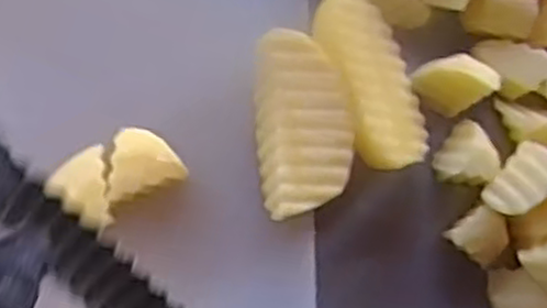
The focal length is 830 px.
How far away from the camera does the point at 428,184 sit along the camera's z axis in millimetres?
393

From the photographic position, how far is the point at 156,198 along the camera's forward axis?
1.181ft

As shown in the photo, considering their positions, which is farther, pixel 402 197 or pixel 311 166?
pixel 402 197

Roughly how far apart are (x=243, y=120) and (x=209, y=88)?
2.1 centimetres

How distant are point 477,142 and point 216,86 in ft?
0.39

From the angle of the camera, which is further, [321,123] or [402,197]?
[402,197]

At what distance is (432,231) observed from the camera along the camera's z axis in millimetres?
392

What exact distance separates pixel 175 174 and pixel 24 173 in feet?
0.29

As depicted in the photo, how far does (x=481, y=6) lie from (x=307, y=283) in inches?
5.99

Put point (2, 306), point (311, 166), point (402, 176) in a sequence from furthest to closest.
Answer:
point (402, 176), point (311, 166), point (2, 306)

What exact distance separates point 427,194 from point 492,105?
0.173 ft

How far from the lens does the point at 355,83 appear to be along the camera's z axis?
35.5 cm

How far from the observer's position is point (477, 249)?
38.2cm

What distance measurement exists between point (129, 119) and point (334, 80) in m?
0.09

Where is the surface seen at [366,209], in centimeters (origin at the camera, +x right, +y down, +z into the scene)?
(4.3, 2.6, 38.8)

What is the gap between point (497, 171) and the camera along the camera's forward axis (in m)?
0.38

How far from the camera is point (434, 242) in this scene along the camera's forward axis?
39.2cm

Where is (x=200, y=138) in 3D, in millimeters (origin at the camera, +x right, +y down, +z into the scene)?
(-32, -7, 367)

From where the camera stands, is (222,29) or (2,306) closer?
(2,306)

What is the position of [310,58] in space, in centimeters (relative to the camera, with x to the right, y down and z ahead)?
(1.6, -4.0, 35.6)

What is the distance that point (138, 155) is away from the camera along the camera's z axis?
34.8 cm

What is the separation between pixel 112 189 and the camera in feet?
1.13

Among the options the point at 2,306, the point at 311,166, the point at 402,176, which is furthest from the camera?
the point at 402,176
